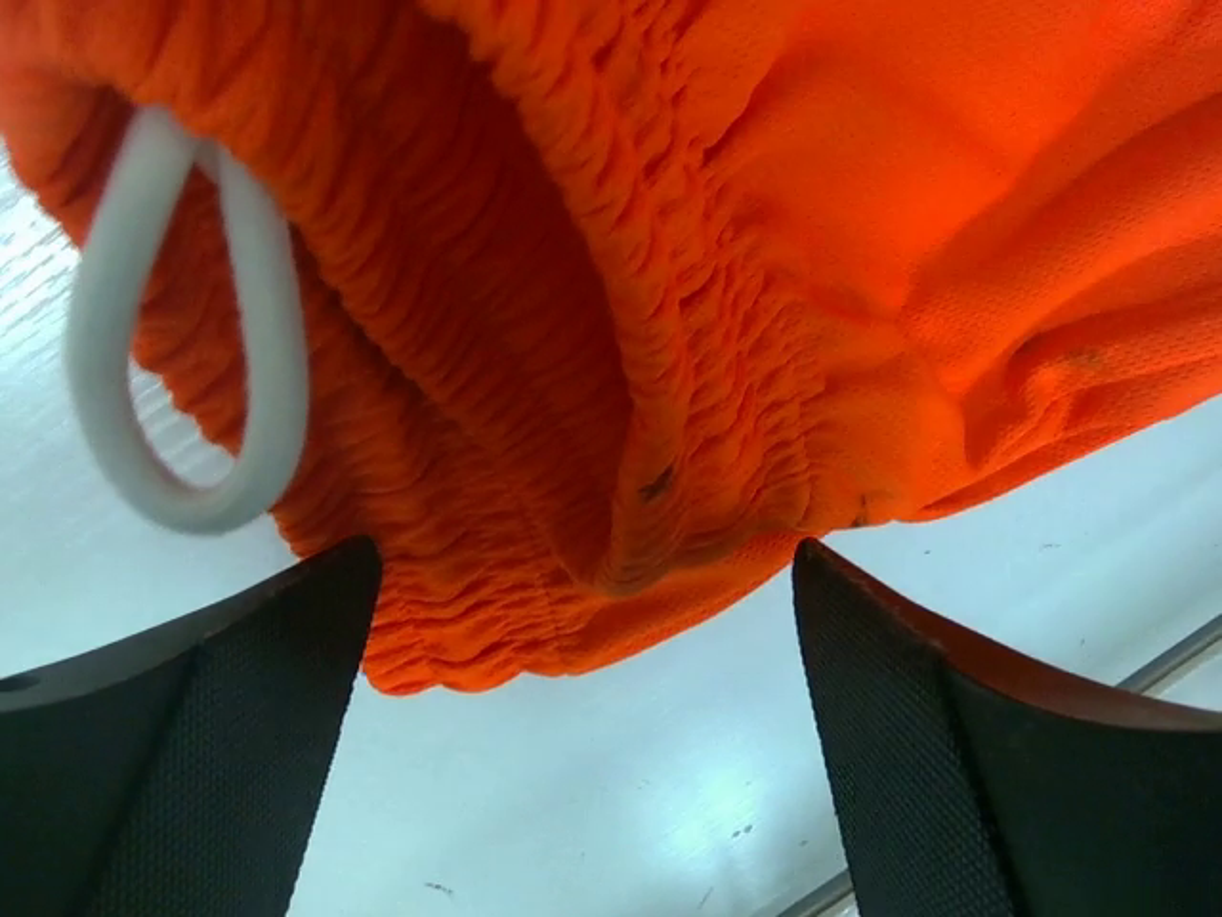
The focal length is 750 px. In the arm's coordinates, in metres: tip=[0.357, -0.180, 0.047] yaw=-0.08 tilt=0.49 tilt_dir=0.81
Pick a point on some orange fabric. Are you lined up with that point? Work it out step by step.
Orange fabric: pixel (569, 421)
Where the gripper would land: (579, 547)
Gap right in the picture ≈ 0.000 m
Gap up in the picture ≈ 0.026 m
Picture right, in the arm's axes = (cos(yaw), sin(yaw)) = (cos(-0.08), sin(-0.08)) = (0.997, -0.080)
Picture up, in the arm's axes = (-sin(yaw), cos(yaw)) = (0.080, 0.997)
Move = gap right × picture right + gap up × picture up = 0.000 × (0.997, -0.080) + 0.026 × (0.080, 0.997) = (0.002, 0.026) m
Target = tip + move = (0.357, -0.180) + (0.002, 0.026) = (0.359, -0.154) m
Distance to move = √(0.002² + 0.026²) = 0.026 m
Lined up (within 0.02 m)? 0.026 ≥ 0.02, so no
